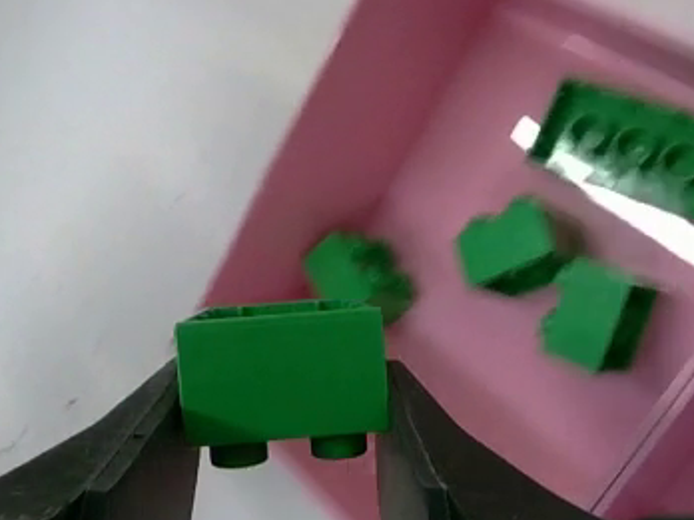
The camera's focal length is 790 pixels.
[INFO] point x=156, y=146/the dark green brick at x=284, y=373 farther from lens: point x=156, y=146
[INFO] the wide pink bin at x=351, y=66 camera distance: 27.4 centimeters
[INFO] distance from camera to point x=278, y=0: 37.7 centimeters
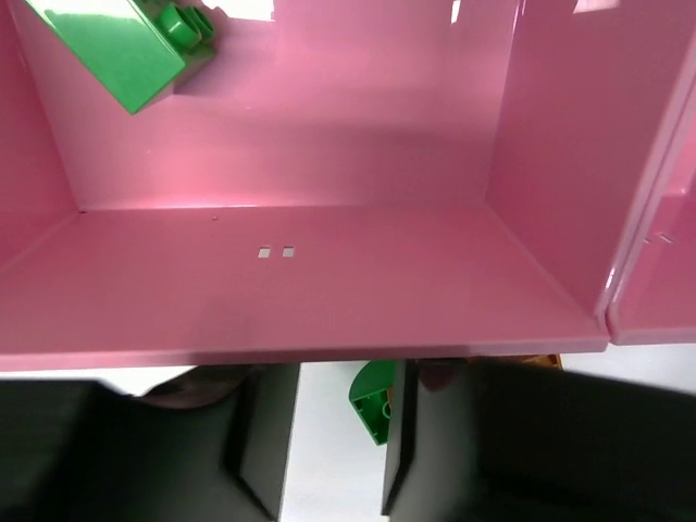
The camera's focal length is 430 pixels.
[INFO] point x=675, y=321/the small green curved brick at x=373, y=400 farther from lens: the small green curved brick at x=373, y=400
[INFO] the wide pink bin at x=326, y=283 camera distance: 10.7 centimeters
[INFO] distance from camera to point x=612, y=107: 8.7 centimeters
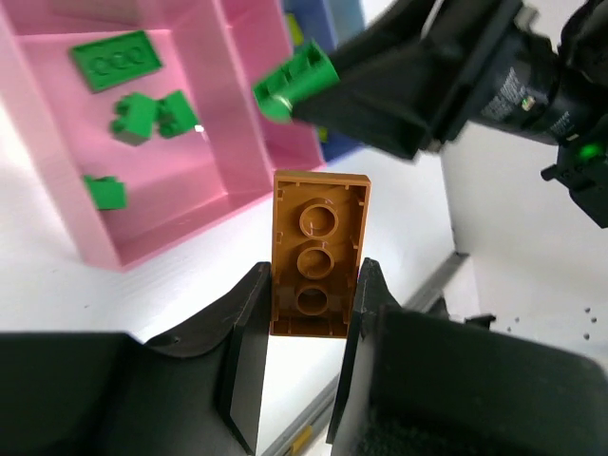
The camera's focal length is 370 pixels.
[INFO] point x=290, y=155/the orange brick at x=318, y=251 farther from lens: point x=290, y=155
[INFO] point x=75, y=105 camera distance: 27.6 centimeters
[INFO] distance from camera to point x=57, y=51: 26.7 centimeters
